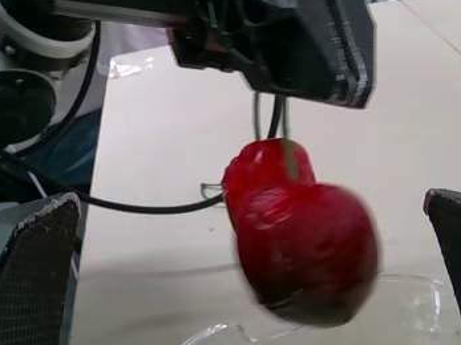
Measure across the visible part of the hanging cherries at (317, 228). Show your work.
True size: about 2.6 cm
Edges: (237, 247), (371, 216)
Size in the image = sqrt((371 - 237)^2 + (247 - 216)^2) = 138 px
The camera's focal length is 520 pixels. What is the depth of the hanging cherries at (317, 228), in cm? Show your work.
Distance = focal length * true size / size in the image = 520 * 2.6 / 138 = 9.8 cm
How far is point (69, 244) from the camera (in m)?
0.092
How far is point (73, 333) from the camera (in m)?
0.349
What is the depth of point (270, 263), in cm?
9.4
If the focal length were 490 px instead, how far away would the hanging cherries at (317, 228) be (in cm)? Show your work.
Distance = focal length * true size / size in the image = 490 * 2.6 / 138 = 9.2 cm
